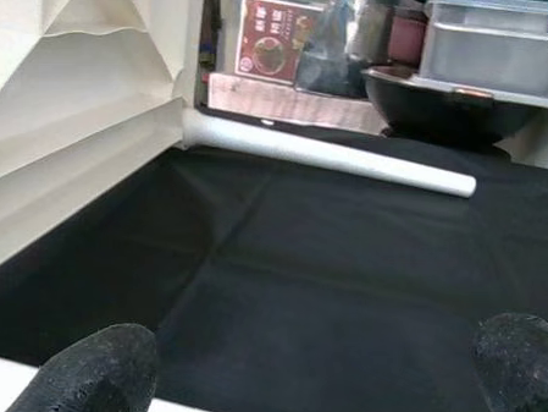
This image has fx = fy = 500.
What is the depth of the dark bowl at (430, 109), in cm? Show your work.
True span ≈ 27.6 cm
Endpoints: (367, 90), (512, 134)
Span in pixels = sqrt((512 - 367)^2 + (134 - 90)^2) = 152 px
Distance from the camera = focal length * true span / span in pixels = 500 * 27.6 / 152 = 90.8 cm
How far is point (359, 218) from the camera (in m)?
0.483
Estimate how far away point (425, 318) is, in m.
0.328
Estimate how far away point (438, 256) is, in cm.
42.4
